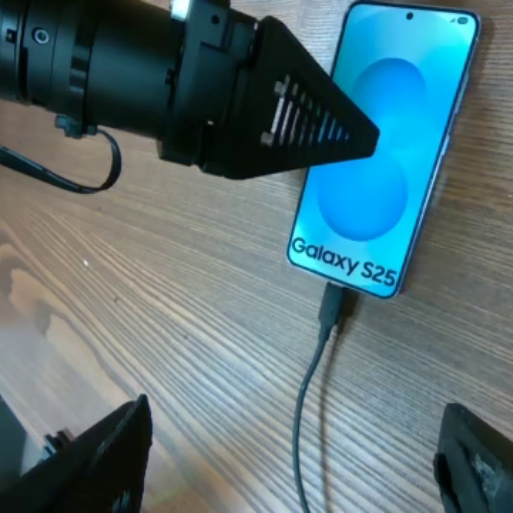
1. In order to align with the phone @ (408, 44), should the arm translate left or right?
right
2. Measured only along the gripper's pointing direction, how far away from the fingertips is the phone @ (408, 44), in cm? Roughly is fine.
18
